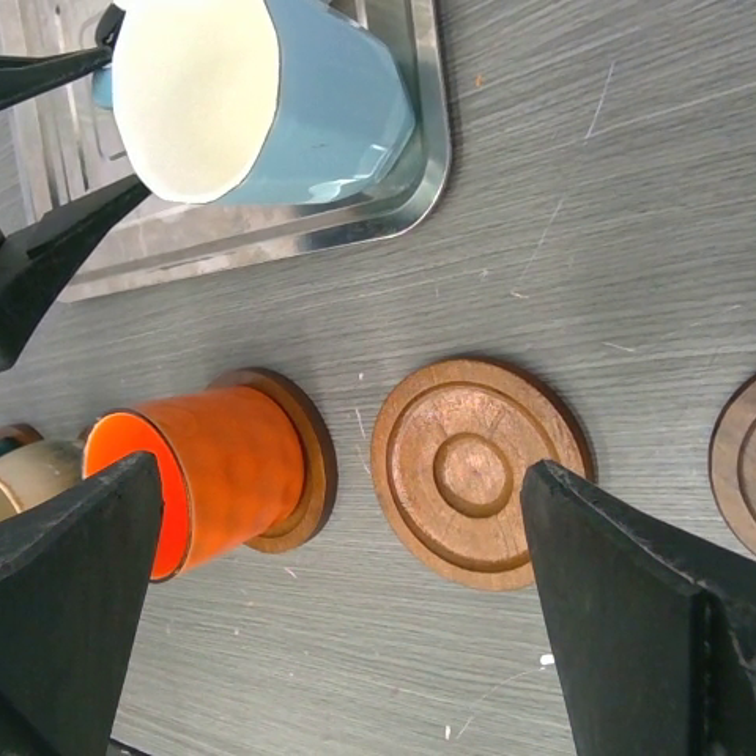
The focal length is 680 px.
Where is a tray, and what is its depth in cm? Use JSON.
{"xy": [174, 243], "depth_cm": 42.2}
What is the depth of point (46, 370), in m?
0.54
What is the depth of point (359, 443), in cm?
36.1
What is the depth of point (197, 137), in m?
0.24
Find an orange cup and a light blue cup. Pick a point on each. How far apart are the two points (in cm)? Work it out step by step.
Orange cup: pixel (221, 437), depth ≈ 33.1 cm
Light blue cup: pixel (262, 109), depth ≈ 22.2 cm
Offset in the image plane ≈ 12.0 cm
Depth offset = 33.1 - 22.2 = 10.9 cm
Straight-line distance = √(offset in the image plane² + depth offset²) = √(12.0² + 10.9²) = 16.2 cm
